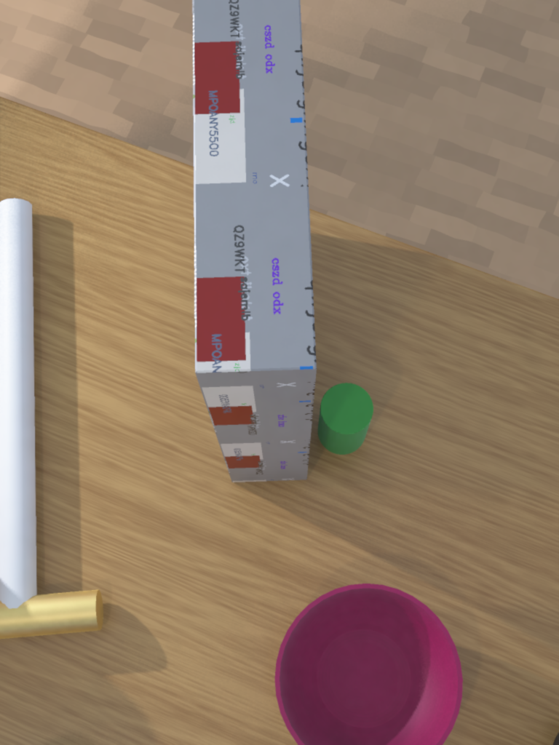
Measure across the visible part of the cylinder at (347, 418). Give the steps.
Physical span ≈ 3.3 cm
Edge pixels: (320, 412), (368, 424)
Span in pixels = √((368 - 320)² + (424 - 412)²) = 49 px
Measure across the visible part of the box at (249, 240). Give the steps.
Physical span ≈ 5.3 cm
Edge pixels: (194, 241), (310, 240)
Span in pixels = √((310 - 194)² + (241 - 240)²) = 116 px
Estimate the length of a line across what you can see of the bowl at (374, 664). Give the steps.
Physical span ≈ 11.6 cm
Edge pixels: (276, 664), (460, 664)
Span in pixels = 460 - 276 = 184 px
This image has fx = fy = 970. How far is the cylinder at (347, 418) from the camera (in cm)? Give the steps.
Depth = focal length × physical span / span in pixels = 970 × 3.3 / 49 = 65.3 cm
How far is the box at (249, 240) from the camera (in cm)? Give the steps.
Depth = focal length × physical span / span in pixels = 970 × 5.3 / 116 = 44.3 cm
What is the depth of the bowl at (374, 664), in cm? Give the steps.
Depth = focal length × physical span / span in pixels = 970 × 11.6 / 184 = 61.2 cm
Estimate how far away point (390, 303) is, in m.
0.730
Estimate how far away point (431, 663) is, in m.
0.639
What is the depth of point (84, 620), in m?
0.643
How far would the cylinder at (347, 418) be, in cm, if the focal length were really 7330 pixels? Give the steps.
Depth = focal length × physical span / span in pixels = 7330 × 3.3 / 49 = 493.7 cm
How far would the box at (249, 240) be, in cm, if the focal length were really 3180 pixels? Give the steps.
Depth = focal length × physical span / span in pixels = 3180 × 5.3 / 116 = 145.3 cm
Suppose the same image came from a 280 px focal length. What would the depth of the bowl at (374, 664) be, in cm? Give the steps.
Depth = focal length × physical span / span in pixels = 280 × 11.6 / 184 = 17.7 cm
